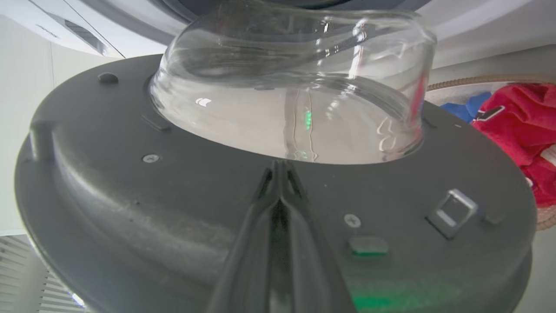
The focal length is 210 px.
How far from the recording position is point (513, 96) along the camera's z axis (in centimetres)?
30.6

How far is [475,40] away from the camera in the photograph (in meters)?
0.327

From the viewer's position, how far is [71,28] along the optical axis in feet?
0.992

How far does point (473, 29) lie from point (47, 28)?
62.6 cm

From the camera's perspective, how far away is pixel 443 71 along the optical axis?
445 millimetres

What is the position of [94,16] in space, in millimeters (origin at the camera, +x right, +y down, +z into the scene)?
(-242, -184, 276)

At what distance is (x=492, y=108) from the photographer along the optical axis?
33.9cm

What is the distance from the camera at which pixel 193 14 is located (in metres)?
0.304

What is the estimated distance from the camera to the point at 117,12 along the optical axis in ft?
0.935

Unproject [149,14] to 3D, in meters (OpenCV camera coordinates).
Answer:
(-0.184, -0.202, 0.305)

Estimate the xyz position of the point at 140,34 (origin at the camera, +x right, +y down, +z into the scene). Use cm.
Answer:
(-21.4, -18.9, 33.2)

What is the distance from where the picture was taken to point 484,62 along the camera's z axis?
0.403 metres

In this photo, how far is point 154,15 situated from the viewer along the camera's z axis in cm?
30.8
